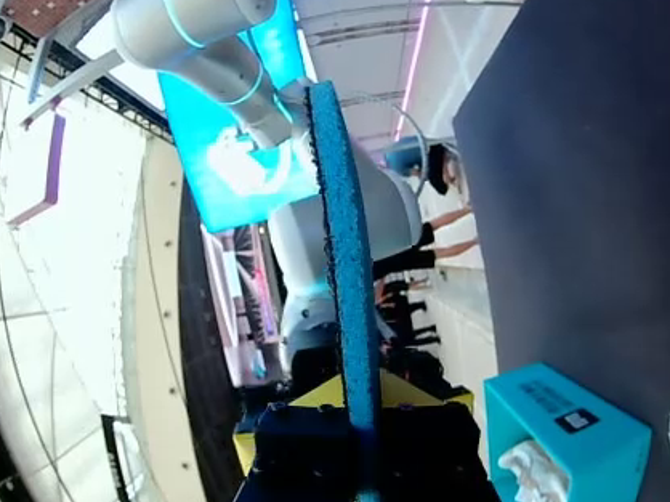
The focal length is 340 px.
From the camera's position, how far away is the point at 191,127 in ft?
4.386

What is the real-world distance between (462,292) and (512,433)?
361.9cm

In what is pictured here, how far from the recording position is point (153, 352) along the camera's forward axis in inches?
191.76

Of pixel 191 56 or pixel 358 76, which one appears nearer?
pixel 191 56

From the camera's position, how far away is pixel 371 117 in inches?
187.92

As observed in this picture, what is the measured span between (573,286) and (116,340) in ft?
18.460

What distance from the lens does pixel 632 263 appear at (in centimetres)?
29.7

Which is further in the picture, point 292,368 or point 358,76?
point 358,76

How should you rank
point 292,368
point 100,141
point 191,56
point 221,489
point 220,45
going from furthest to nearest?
point 221,489
point 100,141
point 220,45
point 191,56
point 292,368

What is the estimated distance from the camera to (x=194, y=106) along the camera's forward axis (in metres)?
1.289

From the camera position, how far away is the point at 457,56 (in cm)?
237.6

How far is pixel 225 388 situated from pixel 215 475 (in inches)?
71.10

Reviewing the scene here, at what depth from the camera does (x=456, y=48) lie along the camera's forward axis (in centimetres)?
236.2

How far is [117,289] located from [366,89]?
481.2 cm

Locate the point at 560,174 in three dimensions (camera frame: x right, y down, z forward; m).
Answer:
(0.347, -0.119, 0.432)

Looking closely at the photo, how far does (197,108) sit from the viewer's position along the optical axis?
129.5 centimetres

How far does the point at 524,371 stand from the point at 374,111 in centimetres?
467.8

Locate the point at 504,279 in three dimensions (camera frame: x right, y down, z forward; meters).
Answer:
(0.414, 0.074, 0.761)

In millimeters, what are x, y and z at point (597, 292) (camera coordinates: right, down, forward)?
(379, 65, 384)

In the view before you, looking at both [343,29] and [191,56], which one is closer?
[191,56]

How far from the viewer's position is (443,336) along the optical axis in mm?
5279

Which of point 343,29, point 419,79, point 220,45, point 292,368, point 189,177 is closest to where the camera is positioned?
point 292,368

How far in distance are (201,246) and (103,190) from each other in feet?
7.903
